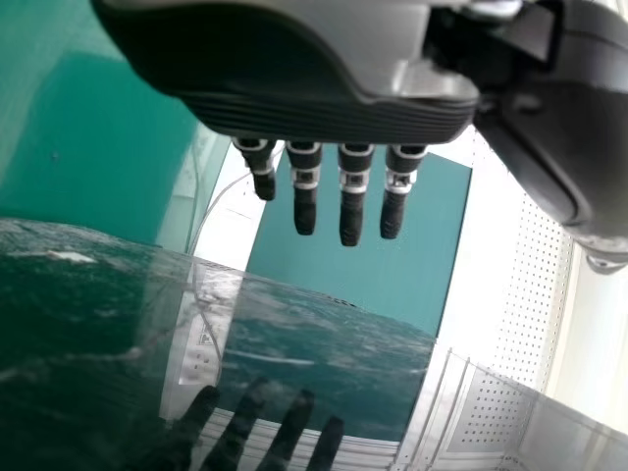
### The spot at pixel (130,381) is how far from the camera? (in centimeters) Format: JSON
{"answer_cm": 7.3}

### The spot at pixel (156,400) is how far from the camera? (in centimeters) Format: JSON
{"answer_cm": 6.9}

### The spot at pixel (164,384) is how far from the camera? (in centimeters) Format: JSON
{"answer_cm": 7.8}

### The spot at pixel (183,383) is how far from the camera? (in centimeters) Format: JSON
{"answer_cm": 8.2}

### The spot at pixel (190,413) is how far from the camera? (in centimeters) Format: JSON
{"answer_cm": 6.9}

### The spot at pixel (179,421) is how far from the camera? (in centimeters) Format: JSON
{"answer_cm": 6.5}

